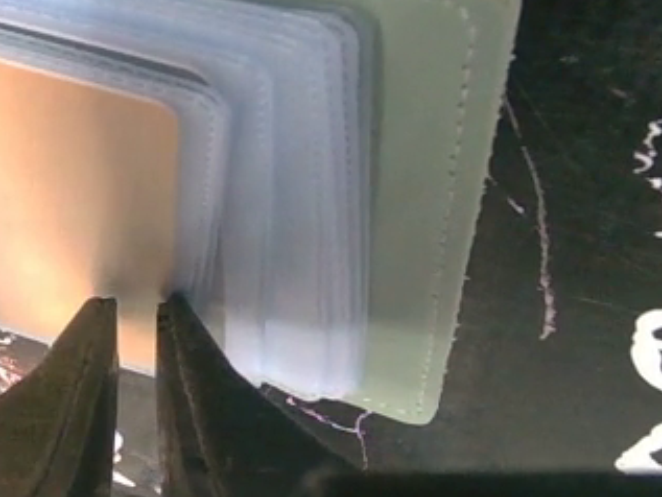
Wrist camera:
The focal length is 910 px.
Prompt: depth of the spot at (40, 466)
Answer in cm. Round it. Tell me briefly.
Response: 8 cm or so.

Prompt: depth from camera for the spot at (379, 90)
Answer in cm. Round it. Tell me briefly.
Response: Maybe 10 cm.

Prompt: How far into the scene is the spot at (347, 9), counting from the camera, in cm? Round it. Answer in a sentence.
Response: I'd say 9 cm.

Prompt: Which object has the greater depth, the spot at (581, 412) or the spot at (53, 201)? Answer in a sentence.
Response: The spot at (581, 412) is further away.

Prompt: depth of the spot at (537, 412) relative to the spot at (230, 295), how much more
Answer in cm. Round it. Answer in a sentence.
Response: I'd say 2 cm.

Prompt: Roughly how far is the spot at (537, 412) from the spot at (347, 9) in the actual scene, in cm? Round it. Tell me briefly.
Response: Looks like 9 cm.

